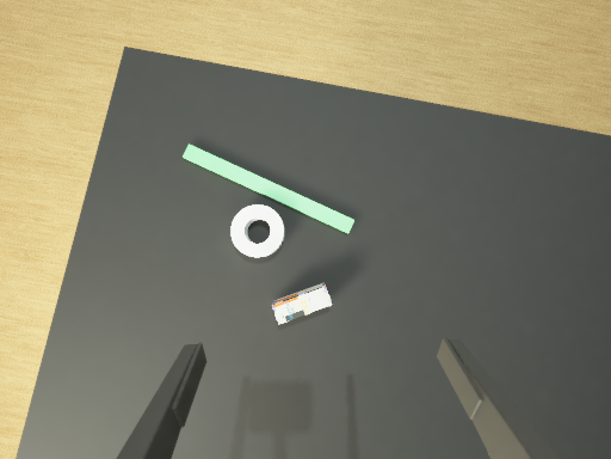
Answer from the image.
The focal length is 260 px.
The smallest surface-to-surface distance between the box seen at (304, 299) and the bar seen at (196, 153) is 7 cm.
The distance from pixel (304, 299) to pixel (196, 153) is 23 cm.
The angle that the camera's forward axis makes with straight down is 5 deg.
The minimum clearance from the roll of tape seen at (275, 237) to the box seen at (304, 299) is 6 cm.
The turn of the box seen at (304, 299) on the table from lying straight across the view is 19 deg.
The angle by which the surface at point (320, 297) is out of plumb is 89 deg.
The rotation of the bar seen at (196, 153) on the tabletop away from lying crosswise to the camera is 25 deg.
